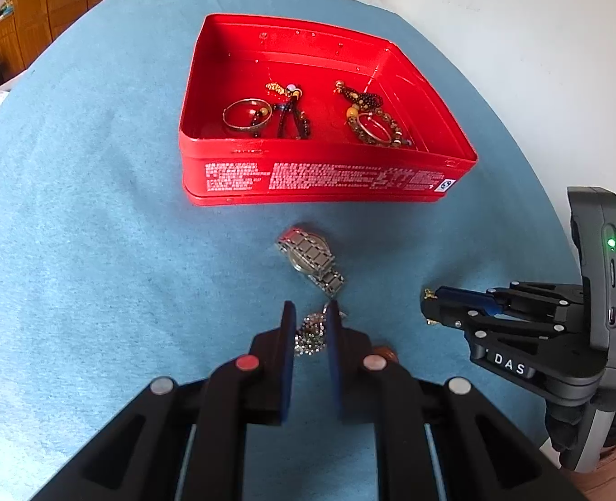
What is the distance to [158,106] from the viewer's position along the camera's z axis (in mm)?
220

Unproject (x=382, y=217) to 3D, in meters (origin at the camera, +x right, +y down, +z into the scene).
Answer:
(0.064, -0.028, 0.232)

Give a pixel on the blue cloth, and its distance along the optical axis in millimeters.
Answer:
(83, 240), 153 millimeters

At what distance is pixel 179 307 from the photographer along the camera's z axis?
15.8cm

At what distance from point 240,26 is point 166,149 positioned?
18.2 centimetres

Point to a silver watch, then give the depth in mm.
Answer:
[312, 256], 185 mm

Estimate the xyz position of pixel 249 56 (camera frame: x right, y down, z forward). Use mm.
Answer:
(-74, -241, 280)

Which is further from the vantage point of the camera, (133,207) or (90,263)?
(133,207)

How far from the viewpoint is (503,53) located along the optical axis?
0.441 meters

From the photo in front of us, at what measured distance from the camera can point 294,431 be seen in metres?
0.144

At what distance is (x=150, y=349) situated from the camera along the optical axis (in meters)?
0.141

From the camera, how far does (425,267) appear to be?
0.222 m

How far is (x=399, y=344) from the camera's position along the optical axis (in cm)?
18.6

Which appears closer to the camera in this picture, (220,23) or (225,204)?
(225,204)

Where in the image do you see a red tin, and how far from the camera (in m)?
(323,181), 0.196 m

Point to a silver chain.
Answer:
(309, 338)

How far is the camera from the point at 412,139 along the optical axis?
11.59 inches

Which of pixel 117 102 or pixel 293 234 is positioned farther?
pixel 117 102

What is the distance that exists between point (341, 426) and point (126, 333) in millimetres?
147

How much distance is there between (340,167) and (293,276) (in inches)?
3.16

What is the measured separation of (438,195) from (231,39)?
295 millimetres
